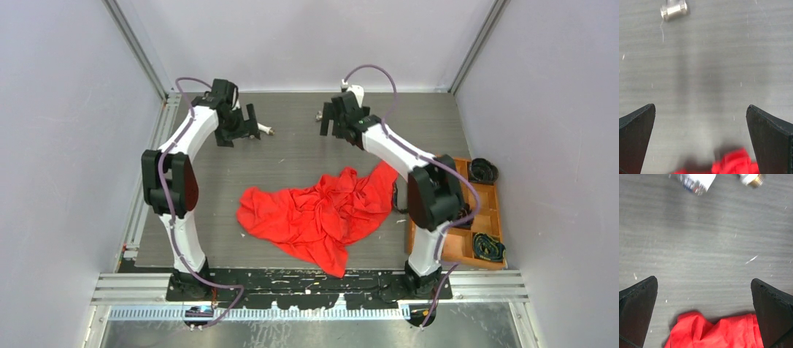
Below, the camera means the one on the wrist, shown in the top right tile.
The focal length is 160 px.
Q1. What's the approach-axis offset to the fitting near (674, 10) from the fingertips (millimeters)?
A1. 191

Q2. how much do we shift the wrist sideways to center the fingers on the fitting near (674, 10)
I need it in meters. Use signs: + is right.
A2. -0.044

